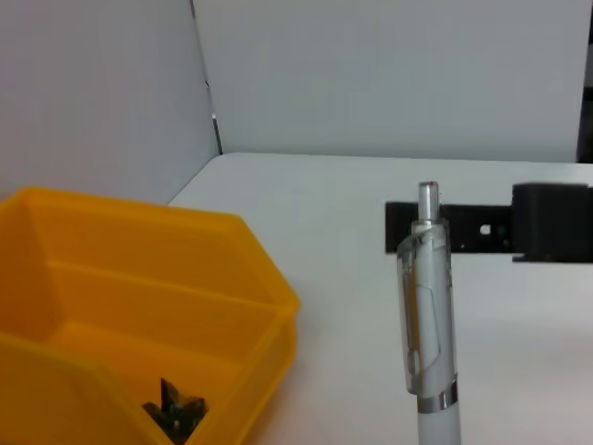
The distance between the lens and the surface at <160, 277> is 450 millimetres.
The Euclidean distance from the surface at <160, 277> to the surface at <240, 194> measures 246 millimetres.
The surface at <439, 44> sits 651 millimetres from the camera.
In the real scene, the surface at <103, 0> and the surface at <439, 44> are separated by 322 millimetres, point to point.
Of the two, the surface at <67, 63> and the surface at <432, 14>, the one nearest the camera is the surface at <67, 63>.
In the real scene, the surface at <67, 63> and the surface at <432, 14> are separated by 345 millimetres, point to point.
Of the surface at <380, 231> and the surface at <240, 194>, the more remote from the camera is the surface at <240, 194>.
From where the picture was taken, the surface at <103, 0> is about 559 millimetres away.
